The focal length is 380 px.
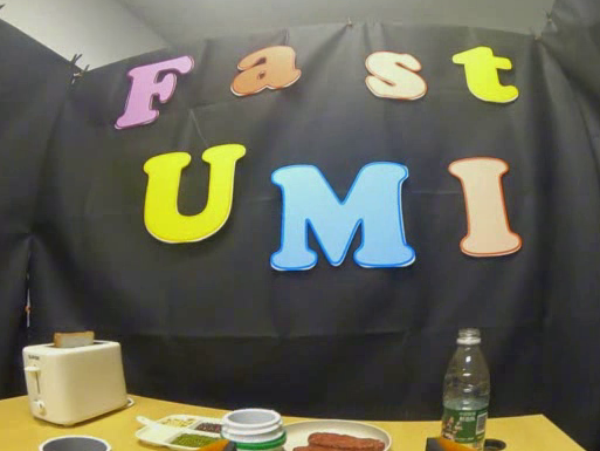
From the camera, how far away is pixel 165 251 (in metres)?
1.05

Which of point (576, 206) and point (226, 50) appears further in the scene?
point (226, 50)

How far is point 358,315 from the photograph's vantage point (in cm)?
87.0

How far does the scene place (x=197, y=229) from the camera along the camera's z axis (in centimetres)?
104.7

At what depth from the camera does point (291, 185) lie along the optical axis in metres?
1.01

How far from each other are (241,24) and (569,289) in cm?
144.7

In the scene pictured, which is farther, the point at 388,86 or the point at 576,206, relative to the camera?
the point at 388,86

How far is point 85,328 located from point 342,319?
32.32 inches

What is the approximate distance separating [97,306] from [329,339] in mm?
739

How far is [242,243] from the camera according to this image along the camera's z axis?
3.273 feet

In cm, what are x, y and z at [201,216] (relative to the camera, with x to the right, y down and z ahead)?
(-27.4, -3.7, 105.4)

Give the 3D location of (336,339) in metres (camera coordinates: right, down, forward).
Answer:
(0.084, 0.307, 0.870)

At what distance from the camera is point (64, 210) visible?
118.3 centimetres

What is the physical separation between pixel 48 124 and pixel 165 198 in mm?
773

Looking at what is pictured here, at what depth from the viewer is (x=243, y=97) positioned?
1.14 metres

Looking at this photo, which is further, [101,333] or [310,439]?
[101,333]

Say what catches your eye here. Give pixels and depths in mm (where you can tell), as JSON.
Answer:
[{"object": "small dark round coaster", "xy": [494, 444], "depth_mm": 444}, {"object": "clear water bottle", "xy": [464, 391]}, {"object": "white toaster", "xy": [74, 381], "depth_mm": 620}, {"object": "white plate", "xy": [340, 448], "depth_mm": 460}, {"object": "small divided tray", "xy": [179, 431], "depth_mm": 558}]

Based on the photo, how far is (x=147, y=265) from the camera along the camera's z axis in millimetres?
1058
